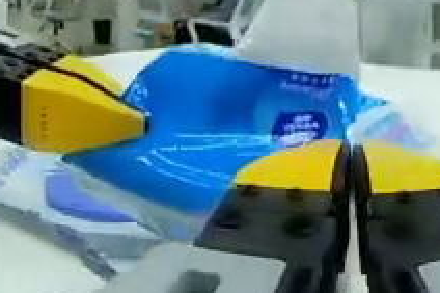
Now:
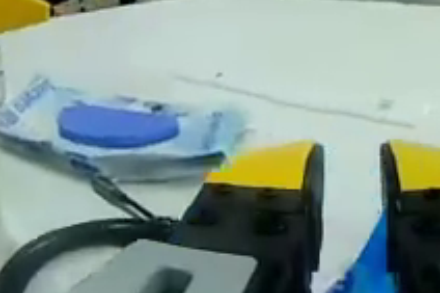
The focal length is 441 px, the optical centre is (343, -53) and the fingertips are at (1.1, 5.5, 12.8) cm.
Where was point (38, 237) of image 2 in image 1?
out of view
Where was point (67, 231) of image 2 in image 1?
out of view
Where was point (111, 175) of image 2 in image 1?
[98, 249]
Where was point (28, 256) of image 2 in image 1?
out of view
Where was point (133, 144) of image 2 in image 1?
[119, 220]
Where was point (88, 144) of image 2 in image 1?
[75, 216]
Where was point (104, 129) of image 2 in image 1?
[90, 201]
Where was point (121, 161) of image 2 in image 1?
[108, 236]
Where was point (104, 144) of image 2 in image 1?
[91, 217]
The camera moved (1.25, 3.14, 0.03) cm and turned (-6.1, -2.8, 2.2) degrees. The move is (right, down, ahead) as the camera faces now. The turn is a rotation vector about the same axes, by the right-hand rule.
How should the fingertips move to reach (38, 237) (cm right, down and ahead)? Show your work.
Match in image 1: out of view, so can't triangulate
Depth ≈ 15.3 cm
Right of the camera ≈ -16.4 cm
Down from the camera ≈ 15.5 cm
Offset = (right, down, depth) − fingertips = (-16.4, 15.5, 15.3) − (1.1, 5.5, 12.8) = (-17.5, 10.0, 2.5) cm
If I closed now, would that point be between the fingertips? no
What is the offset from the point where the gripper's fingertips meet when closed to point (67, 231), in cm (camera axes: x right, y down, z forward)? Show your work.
Match in image 1: out of view, so can't triangulate
Depth ≈ 16.6 cm
Right of the camera ≈ -15.0 cm
Down from the camera ≈ 15.4 cm
Offset = (right, down, depth) − fingertips = (-15.0, 15.4, 16.6) − (1.1, 5.5, 12.8) = (-16.1, 9.9, 3.8) cm
If I closed now, would that point be between the fingertips? no
